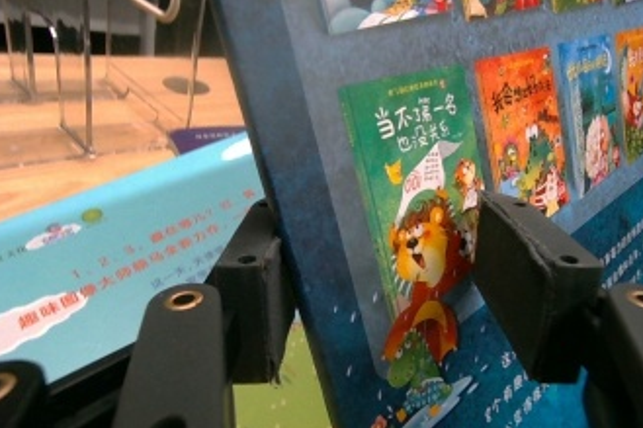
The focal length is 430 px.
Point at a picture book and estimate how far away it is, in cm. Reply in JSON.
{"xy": [585, 53], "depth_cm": 14.6}
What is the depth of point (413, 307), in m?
0.094
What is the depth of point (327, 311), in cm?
8.1
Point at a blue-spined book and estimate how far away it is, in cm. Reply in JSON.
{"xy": [624, 219], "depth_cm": 17.2}
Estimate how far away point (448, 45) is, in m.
0.095
